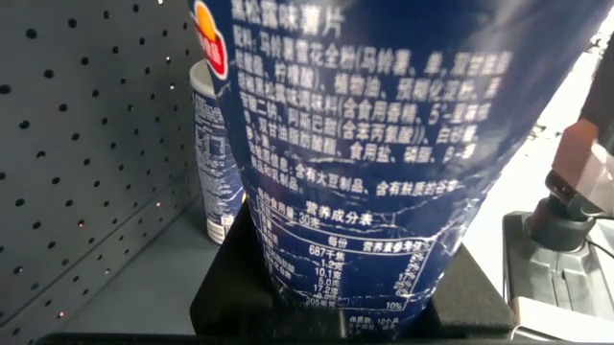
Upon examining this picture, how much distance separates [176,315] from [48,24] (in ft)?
0.829

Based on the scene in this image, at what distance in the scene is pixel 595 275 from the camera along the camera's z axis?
1.733 feet

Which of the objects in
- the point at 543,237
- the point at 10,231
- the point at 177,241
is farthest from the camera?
the point at 543,237

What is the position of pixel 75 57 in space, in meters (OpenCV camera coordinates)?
(-0.149, -0.076, 0.199)

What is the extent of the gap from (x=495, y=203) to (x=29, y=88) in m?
0.755

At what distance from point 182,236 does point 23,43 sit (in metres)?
0.239

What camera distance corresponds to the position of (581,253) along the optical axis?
55.2 centimetres

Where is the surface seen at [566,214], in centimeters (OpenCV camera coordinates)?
(43.5, 6.4, 51.9)

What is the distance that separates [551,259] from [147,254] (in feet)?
2.109

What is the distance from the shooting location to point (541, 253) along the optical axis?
0.555 m

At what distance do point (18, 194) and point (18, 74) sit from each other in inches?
3.14

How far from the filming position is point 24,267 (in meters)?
0.229

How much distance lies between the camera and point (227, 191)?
0.284 meters

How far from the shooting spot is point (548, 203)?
544 mm

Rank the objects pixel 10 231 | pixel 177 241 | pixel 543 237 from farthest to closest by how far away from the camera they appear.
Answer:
pixel 543 237, pixel 177 241, pixel 10 231

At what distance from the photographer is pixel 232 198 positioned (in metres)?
0.292

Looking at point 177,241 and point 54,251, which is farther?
point 177,241

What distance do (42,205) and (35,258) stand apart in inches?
1.78

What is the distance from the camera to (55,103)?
0.655ft

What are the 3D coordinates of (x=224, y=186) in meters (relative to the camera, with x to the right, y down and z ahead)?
(-0.073, 0.009, 0.280)

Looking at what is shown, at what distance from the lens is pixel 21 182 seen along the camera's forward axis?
20.2cm

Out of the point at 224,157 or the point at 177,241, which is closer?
the point at 224,157
